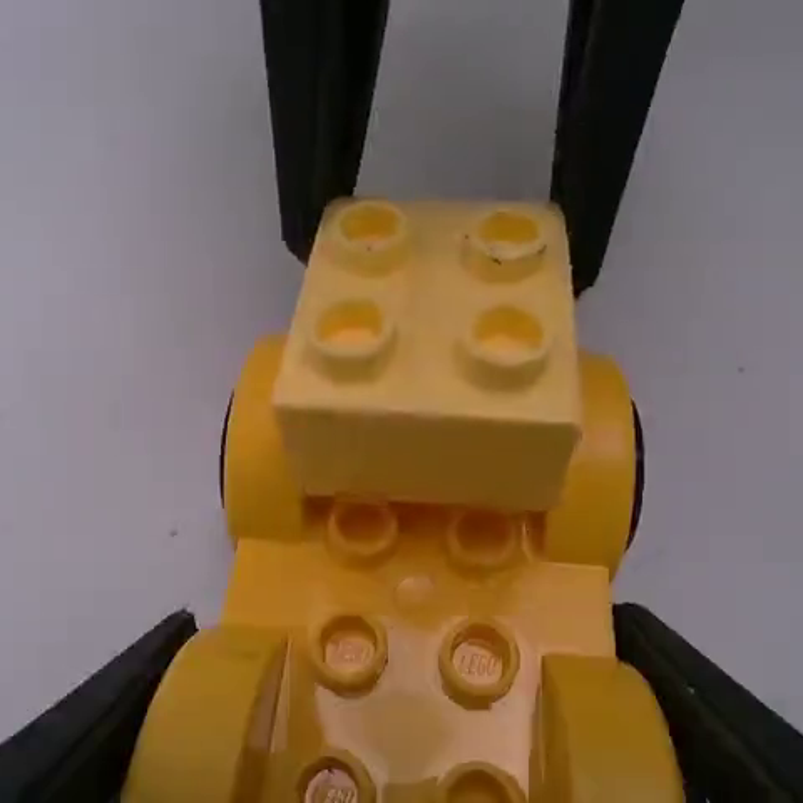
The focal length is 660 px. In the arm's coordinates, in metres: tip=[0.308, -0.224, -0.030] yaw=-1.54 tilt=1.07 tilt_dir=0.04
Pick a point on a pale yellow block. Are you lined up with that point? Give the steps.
Pale yellow block: pixel (429, 360)
Where the gripper would land, going straight down: (405, 644)
Gap right in the image ≈ 0.004 m
Gap up in the image ≈ 0.019 m
Image right, in the arm's axes = (cos(yaw), sin(yaw)) = (cos(-1.54), sin(-1.54)) = (0.031, -1.000)
Image up, in the arm's axes = (-sin(yaw), cos(yaw)) = (1.000, 0.031)
Move = gap right × image right + gap up × image up = 0.004 × (0.031, -1.000) + 0.019 × (1.000, 0.031) = (0.019, -0.003) m
New position = tip + move = (0.308, -0.224) + (0.019, -0.003) = (0.327, -0.227) m
Distance to move = √(0.019² + (-0.003)²) = 0.019 m
Lined up (within 0.02 m)? 0.019 < 0.02, so yes
